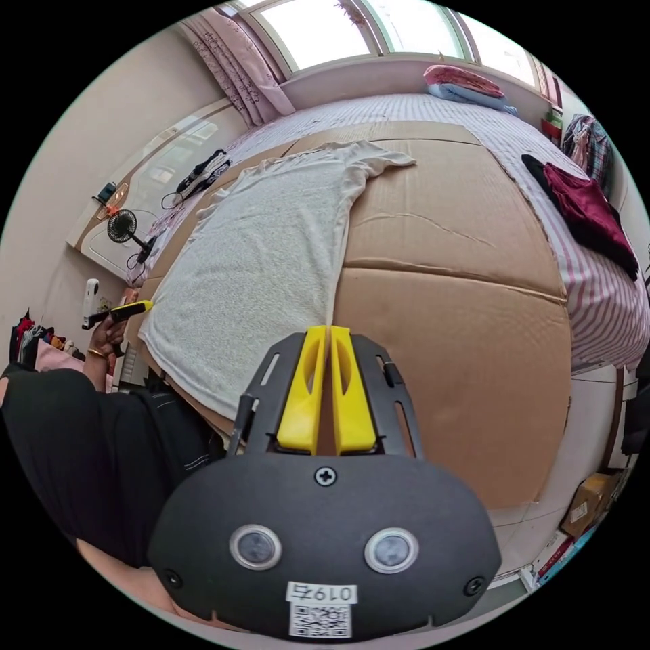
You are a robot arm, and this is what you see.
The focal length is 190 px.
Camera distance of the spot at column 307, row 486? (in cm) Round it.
4
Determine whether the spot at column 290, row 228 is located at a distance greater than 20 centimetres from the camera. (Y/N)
Y.
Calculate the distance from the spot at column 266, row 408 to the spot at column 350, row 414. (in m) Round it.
0.03
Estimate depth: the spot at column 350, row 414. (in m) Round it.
0.07
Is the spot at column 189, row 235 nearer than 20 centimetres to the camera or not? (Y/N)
N.
